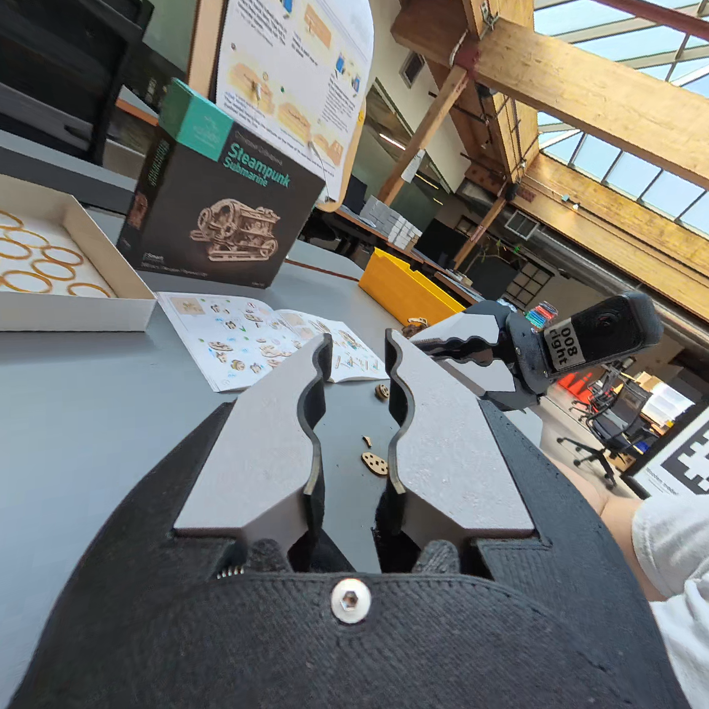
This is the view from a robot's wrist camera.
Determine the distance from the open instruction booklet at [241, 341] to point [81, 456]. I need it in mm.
179

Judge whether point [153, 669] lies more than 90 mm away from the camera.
no

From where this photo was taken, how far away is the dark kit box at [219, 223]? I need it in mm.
379

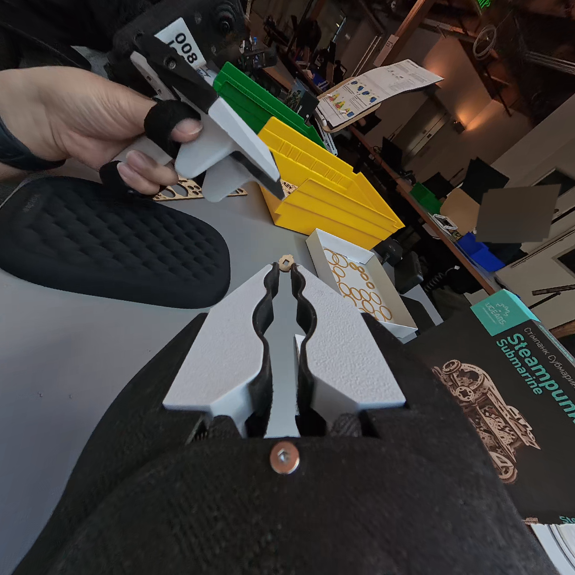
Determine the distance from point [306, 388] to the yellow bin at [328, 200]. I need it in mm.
380

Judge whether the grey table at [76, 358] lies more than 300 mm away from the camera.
no

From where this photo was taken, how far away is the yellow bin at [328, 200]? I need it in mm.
407

